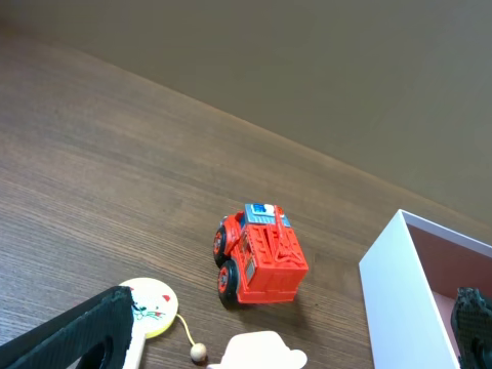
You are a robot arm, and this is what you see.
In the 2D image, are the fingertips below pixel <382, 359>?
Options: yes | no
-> no
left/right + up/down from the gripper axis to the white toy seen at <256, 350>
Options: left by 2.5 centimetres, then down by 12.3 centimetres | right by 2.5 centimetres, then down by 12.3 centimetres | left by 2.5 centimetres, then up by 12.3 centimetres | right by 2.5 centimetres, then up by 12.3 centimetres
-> left by 2.5 centimetres, then down by 12.3 centimetres
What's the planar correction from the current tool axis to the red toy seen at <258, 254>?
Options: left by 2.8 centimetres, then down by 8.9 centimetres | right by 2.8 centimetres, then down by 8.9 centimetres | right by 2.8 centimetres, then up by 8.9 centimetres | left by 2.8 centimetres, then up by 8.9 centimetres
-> left by 2.8 centimetres, then down by 8.9 centimetres
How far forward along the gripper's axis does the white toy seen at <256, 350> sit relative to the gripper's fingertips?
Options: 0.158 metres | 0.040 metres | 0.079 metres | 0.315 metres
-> 0.079 metres
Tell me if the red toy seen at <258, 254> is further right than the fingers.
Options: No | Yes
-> No
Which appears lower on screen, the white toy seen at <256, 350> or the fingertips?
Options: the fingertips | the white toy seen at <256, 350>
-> the white toy seen at <256, 350>
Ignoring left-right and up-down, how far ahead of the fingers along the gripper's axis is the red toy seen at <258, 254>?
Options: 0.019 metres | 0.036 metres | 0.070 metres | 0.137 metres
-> 0.137 metres
